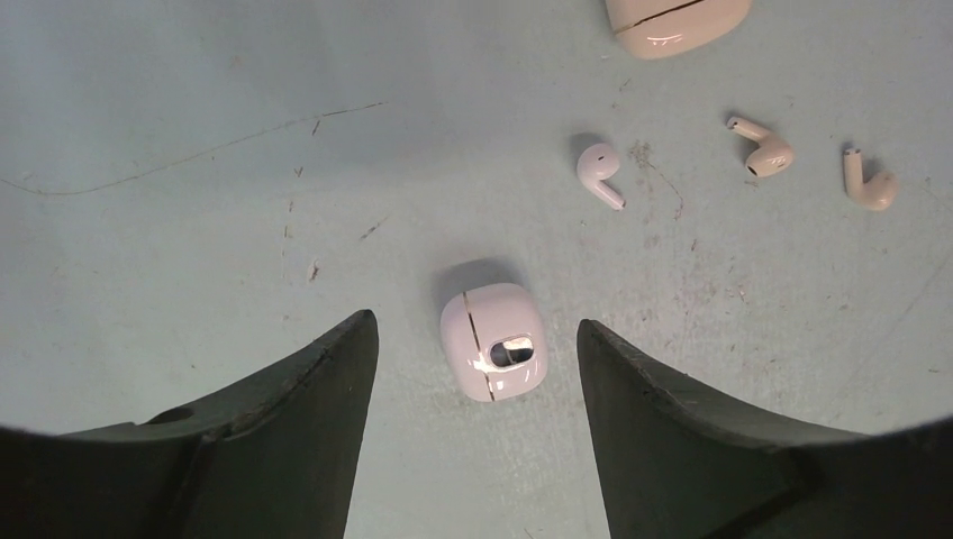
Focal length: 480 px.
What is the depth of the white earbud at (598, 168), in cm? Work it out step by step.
Real size ≈ 2.4 cm
Endpoints: (595, 144), (603, 200)
Size in pixels = √((603 − 595)² + (200 − 144)²) = 57 px
Distance from the camera = focal length × real size / size in pixels = 480 × 2.4 / 57 = 20.2 cm
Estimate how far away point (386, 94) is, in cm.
19.3
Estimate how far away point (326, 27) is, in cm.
18.4
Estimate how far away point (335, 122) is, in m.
0.195
